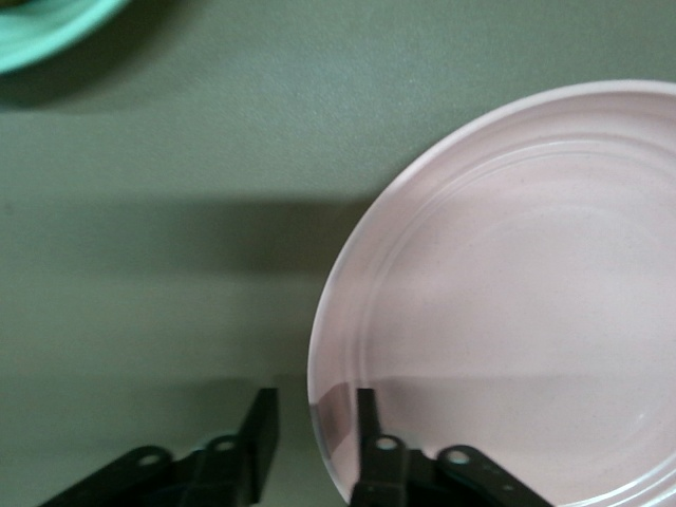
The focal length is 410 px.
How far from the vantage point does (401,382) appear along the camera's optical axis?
16.4cm

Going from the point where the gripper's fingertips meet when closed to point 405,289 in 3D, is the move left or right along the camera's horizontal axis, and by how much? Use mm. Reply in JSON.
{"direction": "right", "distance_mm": 34}

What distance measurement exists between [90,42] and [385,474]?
16.3cm

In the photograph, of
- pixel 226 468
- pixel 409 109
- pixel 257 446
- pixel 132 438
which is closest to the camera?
pixel 226 468

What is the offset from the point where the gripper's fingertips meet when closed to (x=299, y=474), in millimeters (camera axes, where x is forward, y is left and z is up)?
(10, 8, -31)

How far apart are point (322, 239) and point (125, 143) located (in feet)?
0.257

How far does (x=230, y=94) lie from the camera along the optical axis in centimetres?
14.3

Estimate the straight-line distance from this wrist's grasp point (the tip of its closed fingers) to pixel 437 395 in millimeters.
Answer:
50

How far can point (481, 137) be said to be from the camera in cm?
13.7

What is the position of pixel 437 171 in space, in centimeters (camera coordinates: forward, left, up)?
(14.0, -3.3, 3.0)

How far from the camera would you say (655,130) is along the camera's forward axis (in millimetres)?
142

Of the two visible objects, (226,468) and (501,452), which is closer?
(226,468)

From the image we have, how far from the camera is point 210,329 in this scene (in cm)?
16.0

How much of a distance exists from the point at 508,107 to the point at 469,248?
50mm

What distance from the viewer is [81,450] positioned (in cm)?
17.0

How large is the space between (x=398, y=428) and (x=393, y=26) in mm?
153

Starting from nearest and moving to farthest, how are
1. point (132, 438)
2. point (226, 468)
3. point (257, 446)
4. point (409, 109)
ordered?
1. point (226, 468)
2. point (257, 446)
3. point (409, 109)
4. point (132, 438)

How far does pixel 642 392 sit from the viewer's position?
6.59 inches

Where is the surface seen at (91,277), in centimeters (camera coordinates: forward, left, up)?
(15.5, 9.5, -0.7)

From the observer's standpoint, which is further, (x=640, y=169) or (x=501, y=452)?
(x=501, y=452)

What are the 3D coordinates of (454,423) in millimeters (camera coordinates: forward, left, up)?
(168, -47, -68)

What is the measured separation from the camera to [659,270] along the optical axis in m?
0.157

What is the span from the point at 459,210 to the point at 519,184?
0.024m

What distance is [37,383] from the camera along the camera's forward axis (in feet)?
0.536

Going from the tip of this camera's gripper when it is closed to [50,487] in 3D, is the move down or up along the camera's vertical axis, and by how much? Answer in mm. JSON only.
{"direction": "down", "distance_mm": 35}

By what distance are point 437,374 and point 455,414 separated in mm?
20
